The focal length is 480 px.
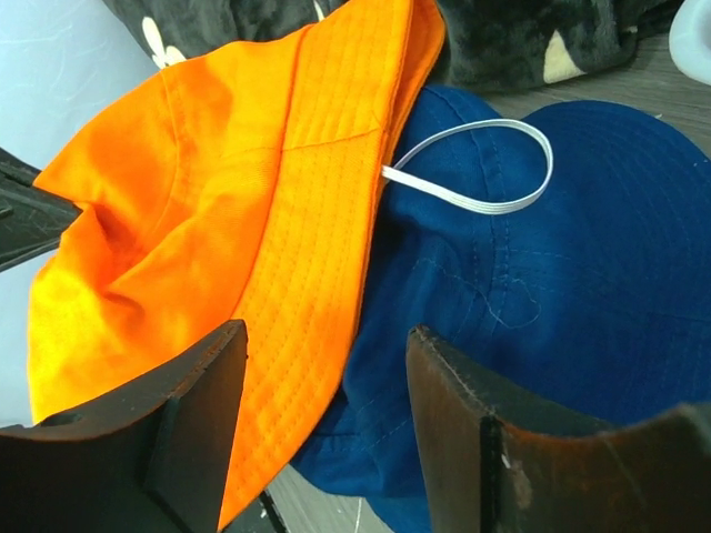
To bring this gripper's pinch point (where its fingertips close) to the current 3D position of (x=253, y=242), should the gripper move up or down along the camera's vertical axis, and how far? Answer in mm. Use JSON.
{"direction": "up", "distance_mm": 29}

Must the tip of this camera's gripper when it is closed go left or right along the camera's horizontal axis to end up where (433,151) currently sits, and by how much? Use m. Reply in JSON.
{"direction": "right", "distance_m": 0.037}

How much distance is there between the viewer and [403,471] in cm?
15.3

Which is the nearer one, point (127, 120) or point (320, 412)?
point (320, 412)

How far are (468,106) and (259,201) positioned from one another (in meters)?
0.09

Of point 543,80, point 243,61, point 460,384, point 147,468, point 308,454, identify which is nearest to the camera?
point 147,468

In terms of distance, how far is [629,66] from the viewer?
1.257 ft

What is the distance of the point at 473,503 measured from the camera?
78mm

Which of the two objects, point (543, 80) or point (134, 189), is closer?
point (134, 189)

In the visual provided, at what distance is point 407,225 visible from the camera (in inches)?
6.60

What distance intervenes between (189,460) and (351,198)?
0.11 metres

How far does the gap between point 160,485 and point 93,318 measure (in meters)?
0.12

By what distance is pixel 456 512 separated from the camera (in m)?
0.09

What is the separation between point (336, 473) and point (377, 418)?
35 millimetres

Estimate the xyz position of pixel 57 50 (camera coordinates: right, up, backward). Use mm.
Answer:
(-384, 278, -597)

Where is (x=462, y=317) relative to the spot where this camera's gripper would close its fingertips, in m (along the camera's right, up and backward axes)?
(0.044, 0.004, -0.005)

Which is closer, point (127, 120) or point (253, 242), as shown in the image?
point (253, 242)

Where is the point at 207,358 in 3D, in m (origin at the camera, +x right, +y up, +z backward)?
(-0.034, -0.021, -0.107)

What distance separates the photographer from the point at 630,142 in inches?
8.34

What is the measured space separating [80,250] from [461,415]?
0.16 meters

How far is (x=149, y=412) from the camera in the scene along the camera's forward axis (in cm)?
7.4

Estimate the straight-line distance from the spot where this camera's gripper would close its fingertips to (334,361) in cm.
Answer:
2.0

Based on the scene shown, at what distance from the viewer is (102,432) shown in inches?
2.37

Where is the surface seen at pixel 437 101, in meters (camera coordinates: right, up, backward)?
(0.029, 0.059, -0.175)

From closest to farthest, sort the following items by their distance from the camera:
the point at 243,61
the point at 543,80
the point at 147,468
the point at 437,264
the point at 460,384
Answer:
the point at 147,468, the point at 460,384, the point at 437,264, the point at 243,61, the point at 543,80

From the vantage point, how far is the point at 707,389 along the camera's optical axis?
173mm

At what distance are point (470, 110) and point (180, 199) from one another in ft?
0.41
